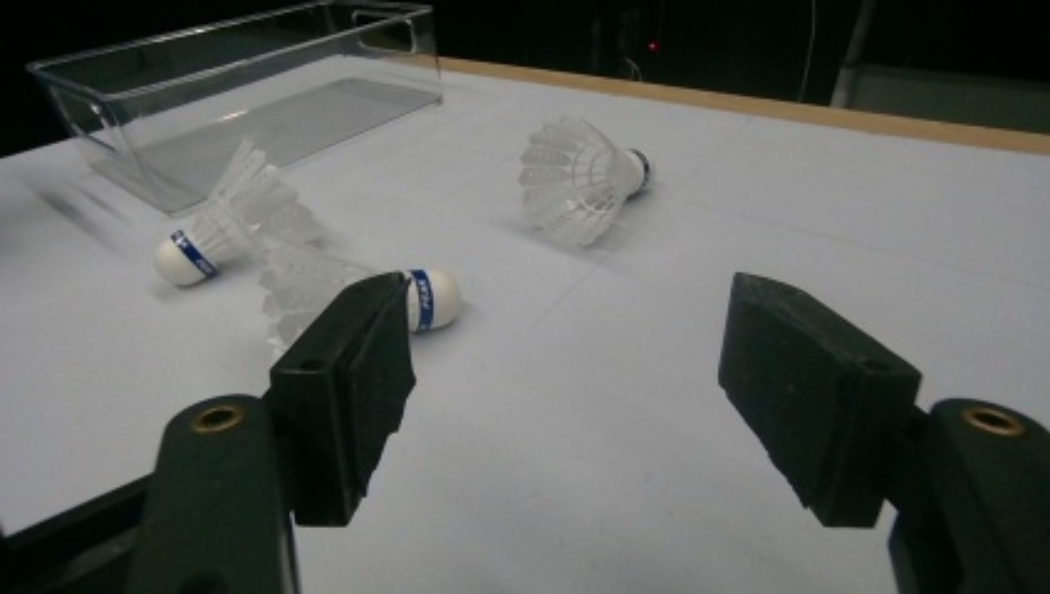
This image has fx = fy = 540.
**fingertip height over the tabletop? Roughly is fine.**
About 8 centimetres

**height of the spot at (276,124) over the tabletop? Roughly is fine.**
About 3 centimetres

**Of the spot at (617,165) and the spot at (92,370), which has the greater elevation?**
The spot at (617,165)

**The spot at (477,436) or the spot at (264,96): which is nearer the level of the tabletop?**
The spot at (477,436)

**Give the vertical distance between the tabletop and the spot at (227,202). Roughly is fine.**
About 3 centimetres

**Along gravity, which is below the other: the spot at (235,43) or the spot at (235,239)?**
The spot at (235,239)

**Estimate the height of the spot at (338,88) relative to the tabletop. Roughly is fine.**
About 4 centimetres

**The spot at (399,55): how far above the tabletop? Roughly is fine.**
About 5 centimetres

